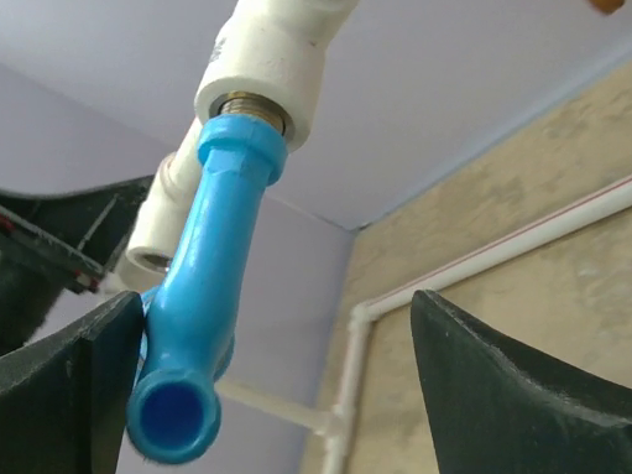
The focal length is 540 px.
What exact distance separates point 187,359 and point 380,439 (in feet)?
2.09

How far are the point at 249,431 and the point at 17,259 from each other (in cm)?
61.7

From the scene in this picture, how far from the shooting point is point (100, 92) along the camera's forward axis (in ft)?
2.97

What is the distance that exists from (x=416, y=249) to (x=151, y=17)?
0.51 m

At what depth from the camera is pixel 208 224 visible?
0.465 ft

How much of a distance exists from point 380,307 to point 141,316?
703 millimetres

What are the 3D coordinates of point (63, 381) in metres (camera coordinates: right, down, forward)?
(-0.045, 0.026, 0.092)

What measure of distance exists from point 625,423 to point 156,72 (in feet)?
2.84

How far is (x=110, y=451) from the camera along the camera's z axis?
11.8 cm

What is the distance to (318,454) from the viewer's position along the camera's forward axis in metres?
0.83

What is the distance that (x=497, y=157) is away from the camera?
74.0cm

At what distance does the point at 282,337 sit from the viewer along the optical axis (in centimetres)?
96.7

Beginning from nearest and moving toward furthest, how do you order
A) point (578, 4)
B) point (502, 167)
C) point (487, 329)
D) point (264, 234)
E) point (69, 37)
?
point (487, 329), point (578, 4), point (502, 167), point (69, 37), point (264, 234)

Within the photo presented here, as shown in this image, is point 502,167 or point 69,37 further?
point 69,37

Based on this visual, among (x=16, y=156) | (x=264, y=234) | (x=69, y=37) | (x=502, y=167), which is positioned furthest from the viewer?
(x=264, y=234)

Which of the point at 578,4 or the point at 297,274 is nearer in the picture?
the point at 578,4

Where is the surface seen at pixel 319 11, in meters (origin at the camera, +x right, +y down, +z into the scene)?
(0.001, -0.068, 0.163)

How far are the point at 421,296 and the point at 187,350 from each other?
6.3 centimetres

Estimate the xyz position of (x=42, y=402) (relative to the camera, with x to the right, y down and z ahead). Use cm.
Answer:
(-4.5, 2.7, 8.4)

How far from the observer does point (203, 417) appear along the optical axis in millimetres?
114

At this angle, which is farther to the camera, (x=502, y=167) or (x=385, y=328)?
(x=385, y=328)

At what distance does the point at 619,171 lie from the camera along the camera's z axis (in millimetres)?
541

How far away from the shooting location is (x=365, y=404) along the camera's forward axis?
2.542 feet
